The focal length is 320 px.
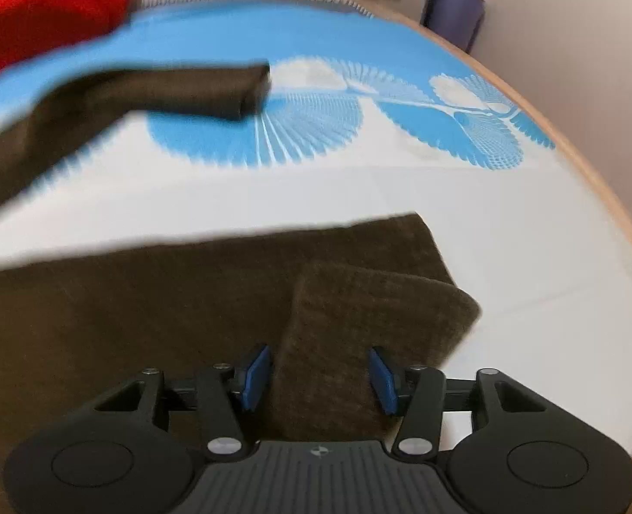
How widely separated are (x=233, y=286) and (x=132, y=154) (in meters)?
0.187

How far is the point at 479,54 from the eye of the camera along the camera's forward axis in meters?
0.916

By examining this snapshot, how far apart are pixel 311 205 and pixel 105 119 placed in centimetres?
26.5

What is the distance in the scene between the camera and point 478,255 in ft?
0.861

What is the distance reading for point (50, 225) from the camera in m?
0.207

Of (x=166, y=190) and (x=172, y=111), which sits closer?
(x=166, y=190)

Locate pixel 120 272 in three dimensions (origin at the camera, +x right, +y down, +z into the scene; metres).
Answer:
(-0.130, 0.009, 0.188)

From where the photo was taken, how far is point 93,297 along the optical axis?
0.576 feet

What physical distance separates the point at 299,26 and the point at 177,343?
0.727 metres

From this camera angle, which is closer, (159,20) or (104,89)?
(104,89)

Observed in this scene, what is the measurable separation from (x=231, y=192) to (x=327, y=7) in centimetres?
96.3

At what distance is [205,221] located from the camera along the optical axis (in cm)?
23.5

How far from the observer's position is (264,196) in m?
0.259

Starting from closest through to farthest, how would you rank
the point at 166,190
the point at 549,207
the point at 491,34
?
the point at 166,190, the point at 549,207, the point at 491,34

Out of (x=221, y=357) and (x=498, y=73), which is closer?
(x=221, y=357)

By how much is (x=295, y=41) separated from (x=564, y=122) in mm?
803

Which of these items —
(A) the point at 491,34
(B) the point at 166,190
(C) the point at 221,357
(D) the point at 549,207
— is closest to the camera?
(C) the point at 221,357

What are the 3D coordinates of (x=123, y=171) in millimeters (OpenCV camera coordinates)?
(-177, -80, 255)

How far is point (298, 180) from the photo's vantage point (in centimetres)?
27.7

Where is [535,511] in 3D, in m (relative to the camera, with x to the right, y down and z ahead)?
(0.035, 0.040, 0.030)

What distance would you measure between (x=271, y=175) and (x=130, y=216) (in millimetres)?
125

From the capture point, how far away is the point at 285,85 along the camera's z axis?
1.283ft

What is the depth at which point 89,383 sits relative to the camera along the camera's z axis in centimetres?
14.6
